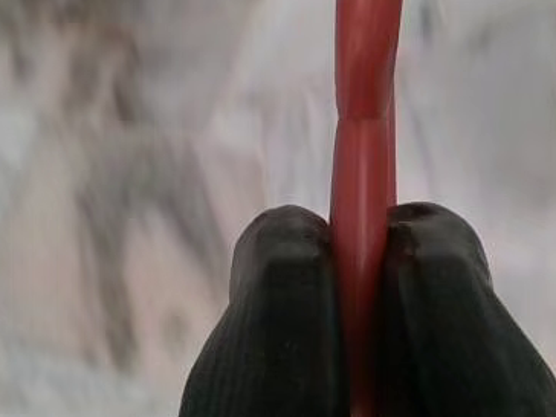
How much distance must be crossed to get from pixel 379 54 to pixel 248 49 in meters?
0.66

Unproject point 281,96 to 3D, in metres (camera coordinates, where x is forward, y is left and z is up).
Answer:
(0.709, -0.005, 0.128)

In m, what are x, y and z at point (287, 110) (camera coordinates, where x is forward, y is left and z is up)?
(0.709, -0.012, 0.112)

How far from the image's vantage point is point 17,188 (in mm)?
874

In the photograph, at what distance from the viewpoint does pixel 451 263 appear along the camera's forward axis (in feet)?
0.23

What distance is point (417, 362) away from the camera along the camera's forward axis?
63 mm

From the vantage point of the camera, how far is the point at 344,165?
0.08 m

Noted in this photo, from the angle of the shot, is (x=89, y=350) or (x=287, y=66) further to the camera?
(x=89, y=350)

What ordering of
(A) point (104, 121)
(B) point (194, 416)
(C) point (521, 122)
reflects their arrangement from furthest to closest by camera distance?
(A) point (104, 121) > (C) point (521, 122) > (B) point (194, 416)

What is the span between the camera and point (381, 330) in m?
0.07

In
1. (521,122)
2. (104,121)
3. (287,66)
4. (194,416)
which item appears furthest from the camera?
(104,121)

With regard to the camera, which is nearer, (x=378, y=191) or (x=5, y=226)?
(x=378, y=191)

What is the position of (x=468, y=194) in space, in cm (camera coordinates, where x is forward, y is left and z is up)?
(64.5, -20.1, 1.5)

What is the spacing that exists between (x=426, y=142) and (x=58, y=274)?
20.92 inches

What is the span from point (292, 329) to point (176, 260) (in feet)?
2.44

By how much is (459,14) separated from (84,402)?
70.3 centimetres

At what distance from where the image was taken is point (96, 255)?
841 millimetres

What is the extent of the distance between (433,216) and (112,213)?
778 millimetres

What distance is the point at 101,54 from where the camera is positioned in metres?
0.80

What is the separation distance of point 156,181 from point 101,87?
142mm

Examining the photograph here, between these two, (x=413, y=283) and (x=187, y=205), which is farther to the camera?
(x=187, y=205)

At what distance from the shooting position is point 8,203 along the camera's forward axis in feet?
2.90

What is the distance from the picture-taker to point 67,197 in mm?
845
